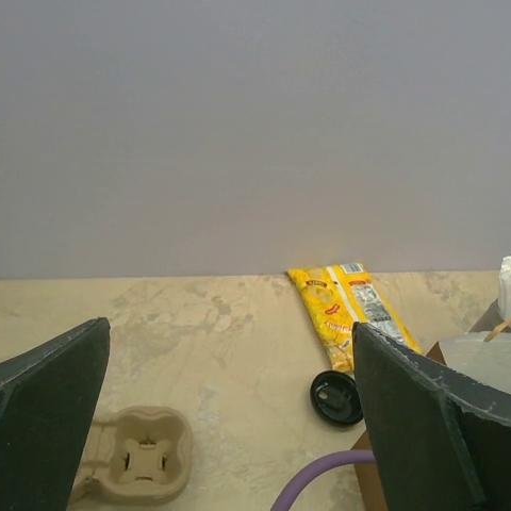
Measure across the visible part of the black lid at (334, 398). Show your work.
Real size: about 8.4 cm
Opposite edges: (327, 370), (341, 425)
Apparent size = sqrt((341 - 327)^2 + (425 - 370)^2) = 57 px
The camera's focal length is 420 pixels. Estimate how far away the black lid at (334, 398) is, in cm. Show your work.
Distance from the camera = focal length * real size / apparent size = 420 * 8.4 / 57 = 61.9 cm
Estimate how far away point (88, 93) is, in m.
0.541
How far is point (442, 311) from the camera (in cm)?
84.3
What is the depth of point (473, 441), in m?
0.069
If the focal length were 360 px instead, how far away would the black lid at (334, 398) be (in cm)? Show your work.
Distance from the camera = focal length * real size / apparent size = 360 * 8.4 / 57 = 53.1 cm
